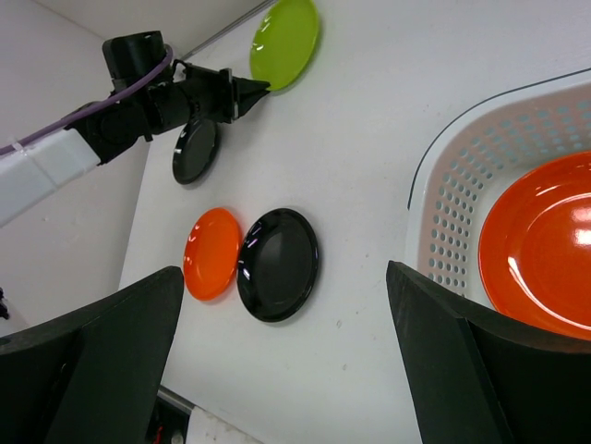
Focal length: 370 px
measured distance the surface at (577, 269) to the surface at (122, 49)	493 mm
the surface at (145, 33) z distance from camera	428 mm
the surface at (209, 39) distance to camera	825 mm
